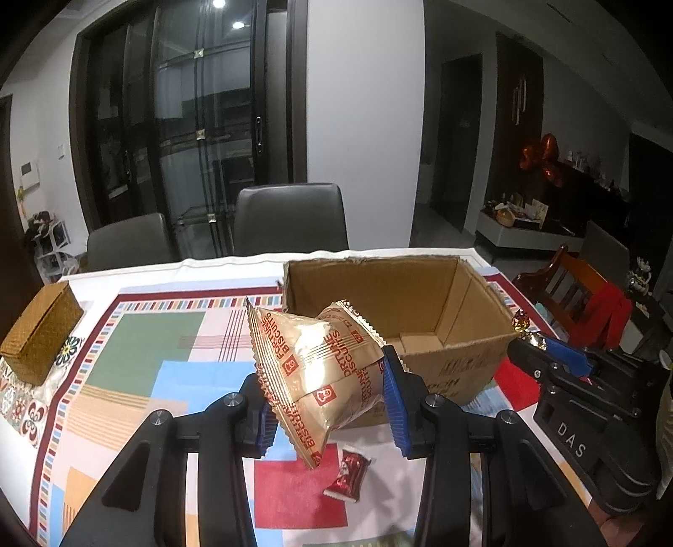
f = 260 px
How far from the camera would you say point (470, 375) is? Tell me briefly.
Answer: The range from the camera to point (470, 375) is 0.231 m.
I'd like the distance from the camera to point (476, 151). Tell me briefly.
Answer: Relative to the camera, point (476, 151) sits at a depth of 2.110 m.
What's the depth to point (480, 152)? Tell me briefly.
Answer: The camera is separated from point (480, 152) by 2.047 m.
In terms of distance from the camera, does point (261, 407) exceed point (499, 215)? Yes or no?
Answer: No.
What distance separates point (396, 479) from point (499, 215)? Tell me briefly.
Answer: The distance of point (396, 479) from point (499, 215) is about 2.306 m.
